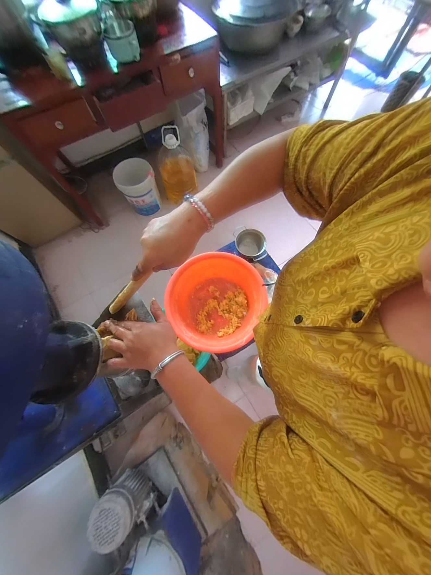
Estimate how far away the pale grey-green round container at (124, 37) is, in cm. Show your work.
Endpoints: (112, 16), (124, 64)
Physical size ≈ 26.2 cm
Size in pixels = √((124 − 112)² + (64 − 16)²) = 49 px
Focal length ≈ 190 px
Depth = focal length × physical size / size in pixels = 190 × 26.2 / 49 = 101.6 cm
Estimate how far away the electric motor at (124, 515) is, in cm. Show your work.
Endpoints: (152, 482), (90, 544)
Physical size ≈ 39.8 cm
Size in pixels = √((152 − 90)² + (544 − 482)²) = 88 px
Depth = focal length × physical size / size in pixels = 190 × 39.8 / 88 = 85.9 cm
